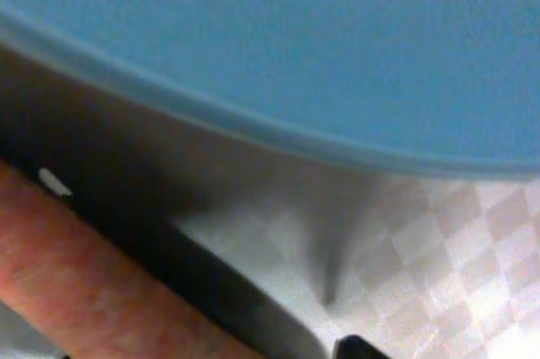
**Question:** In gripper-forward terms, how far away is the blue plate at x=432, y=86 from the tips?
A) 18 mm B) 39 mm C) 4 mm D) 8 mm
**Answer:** A

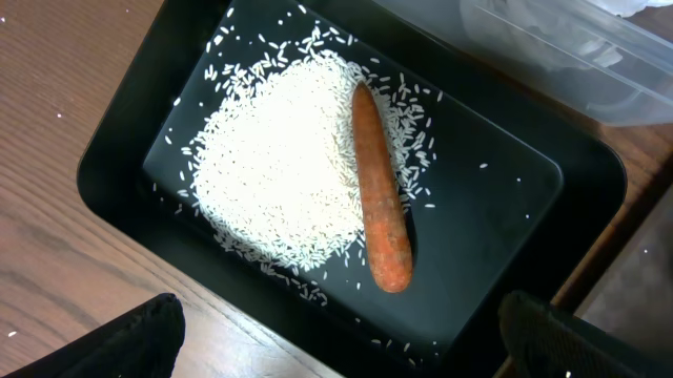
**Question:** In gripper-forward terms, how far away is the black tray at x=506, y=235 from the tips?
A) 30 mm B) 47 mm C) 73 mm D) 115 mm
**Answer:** D

